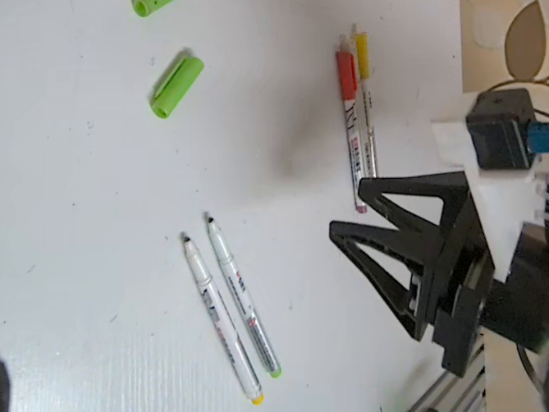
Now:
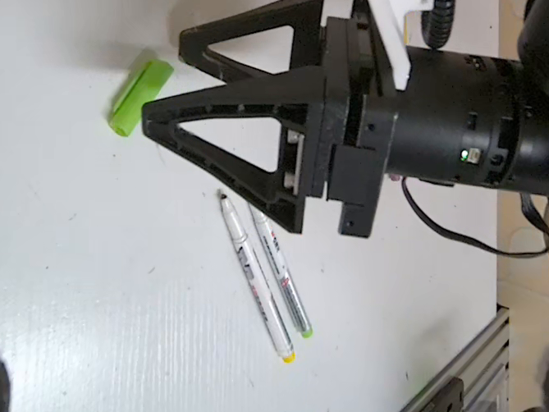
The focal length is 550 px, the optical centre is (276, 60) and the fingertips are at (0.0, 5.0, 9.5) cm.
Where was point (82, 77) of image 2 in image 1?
[42, 130]
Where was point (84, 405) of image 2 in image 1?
out of view
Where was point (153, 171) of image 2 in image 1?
[112, 219]
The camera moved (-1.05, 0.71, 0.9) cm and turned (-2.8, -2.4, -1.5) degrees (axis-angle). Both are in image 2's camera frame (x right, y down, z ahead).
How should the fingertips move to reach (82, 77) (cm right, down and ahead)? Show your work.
Same point in image 1: (42, 130)
Lens distortion: small, but non-square pixels can throw off triangulation
Depth ≈ 25.4 cm
Right of the camera = (x - centre x) × depth / focal length = (82 - 276) × 25.4 / 550 = -9.0 cm
Down from the camera = (y - centre y) × depth / focal length = (77 - 60) × 25.4 / 550 = 0.8 cm
Offset = (right, down, depth) - fingertips = (-9.0, 0.8, 25.4) - (0.0, 5.0, 9.5) = (-9.0, -4.2, 15.9) cm
Between the fingers? no
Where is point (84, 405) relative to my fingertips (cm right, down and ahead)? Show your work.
Same point in image 1: out of view, so can't triangulate
Depth ≈ 25.3 cm
Right of the camera ≈ -8.9 cm
Down from the camera ≈ 14.9 cm
Offset = (right, down, depth) - fingertips = (-8.9, 14.9, 25.3) - (0.0, 5.0, 9.5) = (-8.9, 9.9, 15.8) cm
Between the fingers? no
